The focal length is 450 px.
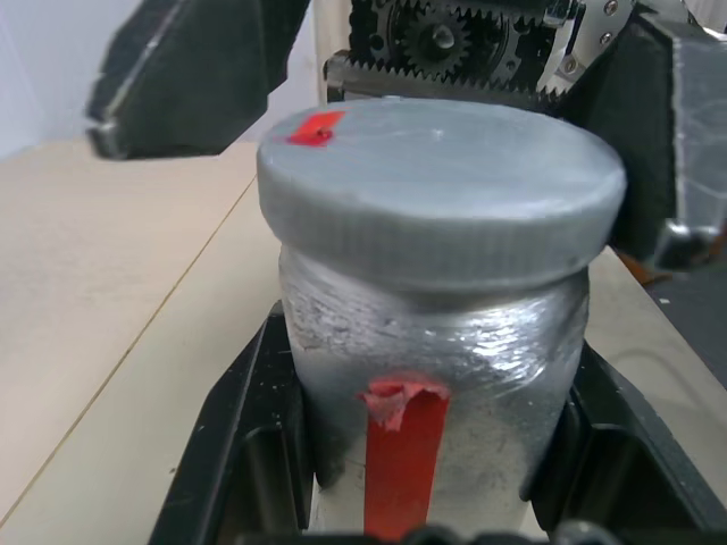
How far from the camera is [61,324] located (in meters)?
0.34

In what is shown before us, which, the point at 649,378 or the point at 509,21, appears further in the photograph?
the point at 649,378

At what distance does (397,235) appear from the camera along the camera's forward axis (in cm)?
4.9

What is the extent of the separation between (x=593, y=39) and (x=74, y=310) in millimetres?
383

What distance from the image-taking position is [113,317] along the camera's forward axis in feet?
1.12

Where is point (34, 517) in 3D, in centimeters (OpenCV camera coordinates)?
(-15.9, 11.8, 21.5)

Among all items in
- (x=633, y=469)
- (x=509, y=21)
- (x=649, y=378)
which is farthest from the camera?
(x=649, y=378)

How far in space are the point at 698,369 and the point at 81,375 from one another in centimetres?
40.1

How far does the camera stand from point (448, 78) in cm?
10.6

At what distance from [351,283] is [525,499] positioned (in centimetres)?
4.6

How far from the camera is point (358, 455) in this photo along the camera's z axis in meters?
0.06

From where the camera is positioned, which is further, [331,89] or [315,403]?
[331,89]

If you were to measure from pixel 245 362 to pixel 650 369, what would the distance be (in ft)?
0.99

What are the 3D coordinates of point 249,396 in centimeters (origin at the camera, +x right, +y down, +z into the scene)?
(-1.6, 1.7, 6.2)

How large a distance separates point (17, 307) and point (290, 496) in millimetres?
393

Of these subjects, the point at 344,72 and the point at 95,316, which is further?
the point at 95,316

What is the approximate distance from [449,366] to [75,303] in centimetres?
38.8

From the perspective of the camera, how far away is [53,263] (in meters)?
0.41

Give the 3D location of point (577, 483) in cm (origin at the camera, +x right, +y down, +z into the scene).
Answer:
(3.1, 3.0, 6.4)

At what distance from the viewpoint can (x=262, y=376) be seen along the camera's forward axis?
6.6cm

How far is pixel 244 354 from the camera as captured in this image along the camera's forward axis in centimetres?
7.1

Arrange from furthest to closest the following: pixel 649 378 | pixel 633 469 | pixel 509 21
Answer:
1. pixel 649 378
2. pixel 509 21
3. pixel 633 469

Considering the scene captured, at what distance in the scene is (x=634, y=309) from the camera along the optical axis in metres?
0.34
